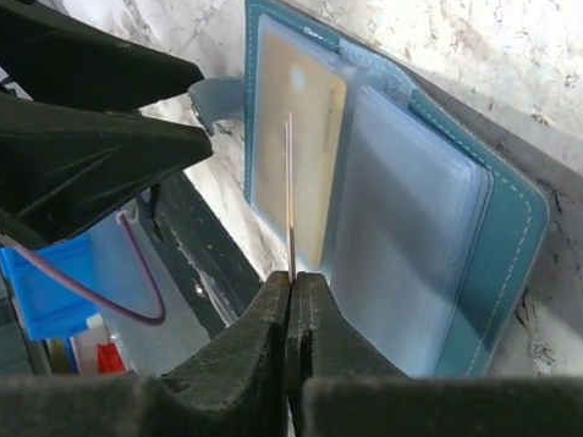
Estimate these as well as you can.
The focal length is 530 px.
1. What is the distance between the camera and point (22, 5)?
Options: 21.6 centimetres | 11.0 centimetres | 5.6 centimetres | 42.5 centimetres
21.6 centimetres
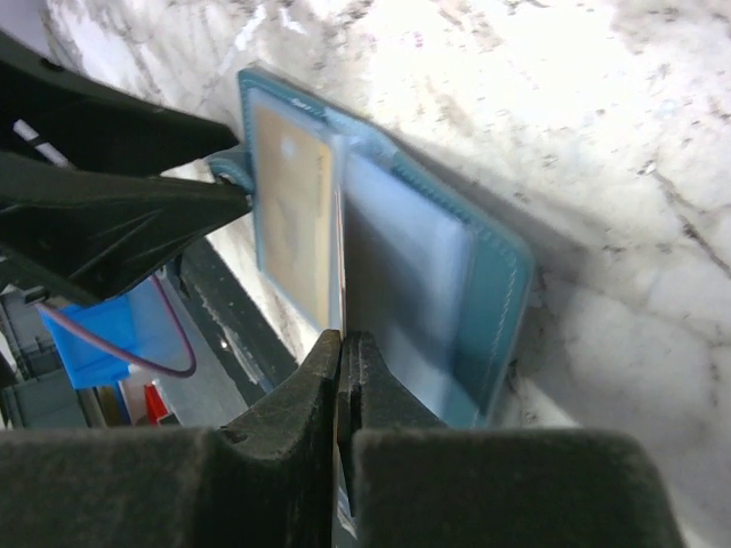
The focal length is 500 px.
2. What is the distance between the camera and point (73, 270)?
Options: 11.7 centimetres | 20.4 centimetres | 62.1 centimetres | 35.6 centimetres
20.4 centimetres
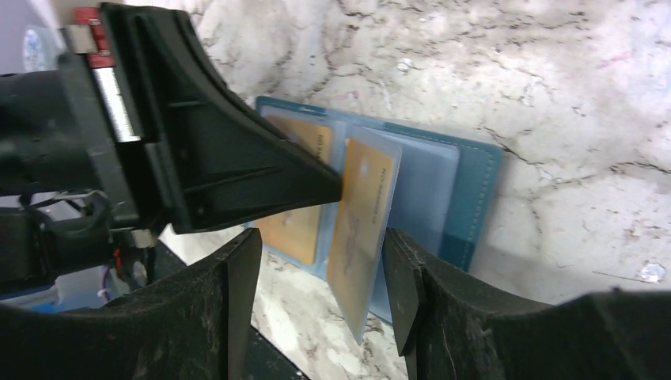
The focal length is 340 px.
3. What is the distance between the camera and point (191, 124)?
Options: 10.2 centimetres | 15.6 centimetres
15.6 centimetres
